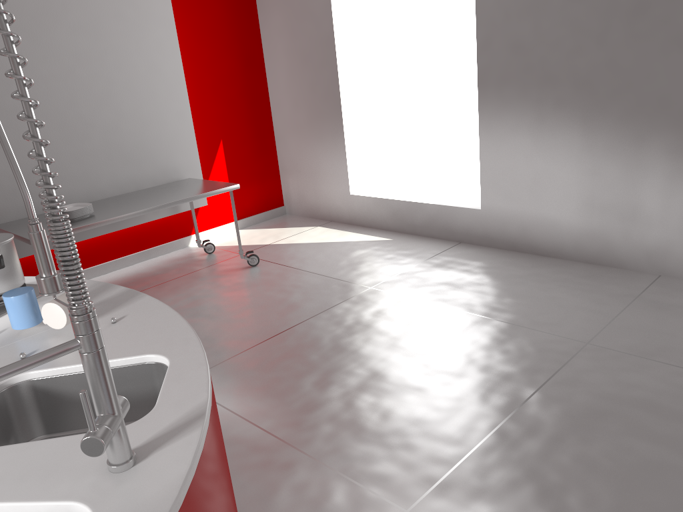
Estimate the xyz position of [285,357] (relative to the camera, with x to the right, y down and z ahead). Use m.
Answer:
(-0.31, 0.56, 3.25)

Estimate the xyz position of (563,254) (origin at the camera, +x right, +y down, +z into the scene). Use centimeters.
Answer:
(158, -1, 420)

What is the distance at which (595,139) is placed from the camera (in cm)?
381

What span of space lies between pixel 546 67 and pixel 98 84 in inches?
126

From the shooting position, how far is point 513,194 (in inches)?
171

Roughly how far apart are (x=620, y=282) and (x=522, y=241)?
2.73 feet

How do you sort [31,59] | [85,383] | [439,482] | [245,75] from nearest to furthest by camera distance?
[85,383]
[439,482]
[31,59]
[245,75]

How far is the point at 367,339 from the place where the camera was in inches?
132

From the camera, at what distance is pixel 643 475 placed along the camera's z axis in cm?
212

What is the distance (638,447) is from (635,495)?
278 millimetres

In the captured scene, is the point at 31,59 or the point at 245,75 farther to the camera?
the point at 245,75

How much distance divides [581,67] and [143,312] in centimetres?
320

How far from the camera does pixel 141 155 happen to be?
4.75 m

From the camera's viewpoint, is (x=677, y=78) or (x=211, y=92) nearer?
(x=677, y=78)

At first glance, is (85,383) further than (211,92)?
No

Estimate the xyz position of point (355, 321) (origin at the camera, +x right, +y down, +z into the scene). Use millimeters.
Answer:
(87, 399, 3590)

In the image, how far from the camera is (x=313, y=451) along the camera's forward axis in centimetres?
245

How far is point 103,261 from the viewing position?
497 centimetres

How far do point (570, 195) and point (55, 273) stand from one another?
12.1 feet

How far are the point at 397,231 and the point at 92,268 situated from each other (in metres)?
2.60

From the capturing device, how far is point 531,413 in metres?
2.54

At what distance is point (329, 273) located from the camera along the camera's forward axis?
4.44 m

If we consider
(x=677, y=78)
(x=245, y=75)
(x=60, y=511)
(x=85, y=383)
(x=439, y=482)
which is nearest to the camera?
(x=60, y=511)
